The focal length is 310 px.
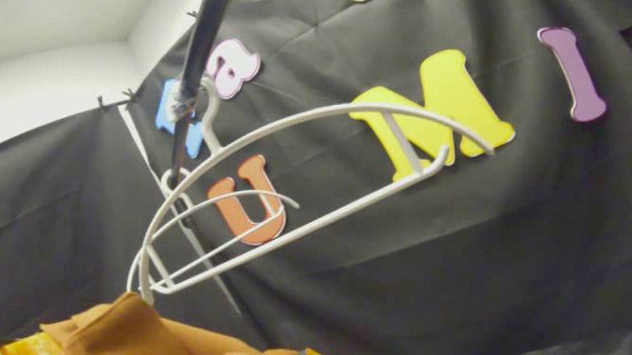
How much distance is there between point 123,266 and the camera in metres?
0.99

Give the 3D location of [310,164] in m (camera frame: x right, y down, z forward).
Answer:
(-0.014, -0.044, 0.876)

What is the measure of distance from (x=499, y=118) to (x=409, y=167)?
0.940 ft

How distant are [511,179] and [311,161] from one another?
1.809ft

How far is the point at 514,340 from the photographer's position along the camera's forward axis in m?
0.67

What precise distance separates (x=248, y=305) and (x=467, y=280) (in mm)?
796

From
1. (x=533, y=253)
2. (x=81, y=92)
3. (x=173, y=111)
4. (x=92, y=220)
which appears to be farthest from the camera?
(x=81, y=92)

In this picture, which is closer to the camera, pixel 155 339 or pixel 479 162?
pixel 155 339

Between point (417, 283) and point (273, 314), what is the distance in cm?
55.3

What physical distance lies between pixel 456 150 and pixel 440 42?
0.33 metres

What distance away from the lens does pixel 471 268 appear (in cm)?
70.8

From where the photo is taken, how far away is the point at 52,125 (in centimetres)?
88.4

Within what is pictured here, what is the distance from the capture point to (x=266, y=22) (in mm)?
868

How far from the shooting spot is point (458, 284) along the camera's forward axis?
0.72 metres

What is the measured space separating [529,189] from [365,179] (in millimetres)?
447

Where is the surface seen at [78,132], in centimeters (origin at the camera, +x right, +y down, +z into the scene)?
(-99.3, -28.5, 98.7)

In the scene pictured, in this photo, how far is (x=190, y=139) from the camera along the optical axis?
41.02 inches

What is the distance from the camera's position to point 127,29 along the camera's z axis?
180.8cm

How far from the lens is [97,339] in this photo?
0.293 ft

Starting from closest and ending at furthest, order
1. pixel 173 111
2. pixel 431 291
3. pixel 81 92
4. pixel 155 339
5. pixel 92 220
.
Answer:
pixel 155 339
pixel 173 111
pixel 431 291
pixel 92 220
pixel 81 92

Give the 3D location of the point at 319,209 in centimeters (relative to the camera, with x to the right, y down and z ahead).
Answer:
(1.0, 10.5, 87.8)

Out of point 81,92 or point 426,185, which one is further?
point 81,92

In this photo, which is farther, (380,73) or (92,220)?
(92,220)
